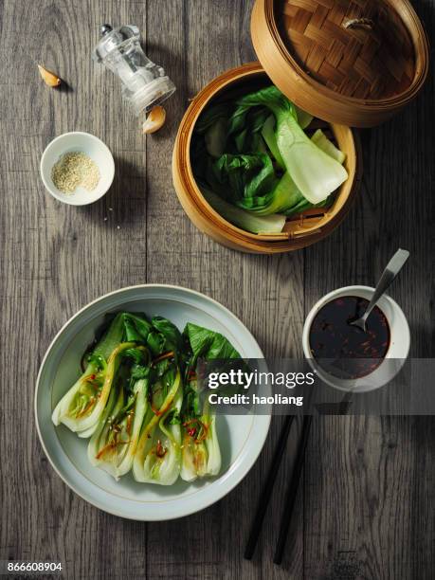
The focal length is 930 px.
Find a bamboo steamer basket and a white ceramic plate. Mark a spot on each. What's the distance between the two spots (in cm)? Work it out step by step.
Bamboo steamer basket: pixel (226, 229), depth ≈ 91.8 cm
White ceramic plate: pixel (73, 449), depth ≈ 94.8 cm
Gap in the image plane ≈ 27.2 cm
Depth gap = 94.8 - 91.8 = 3.0 cm
Total distance = sqrt(gap in the image plane^2 + depth gap^2) = sqrt(27.2^2 + 3.0^2) = 27.4 cm
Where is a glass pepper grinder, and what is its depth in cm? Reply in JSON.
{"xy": [133, 68], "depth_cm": 97.0}
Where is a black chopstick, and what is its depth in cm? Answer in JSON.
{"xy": [292, 491], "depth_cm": 99.1}
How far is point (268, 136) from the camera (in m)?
0.961
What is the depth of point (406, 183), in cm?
102.9
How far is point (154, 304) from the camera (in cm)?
97.0
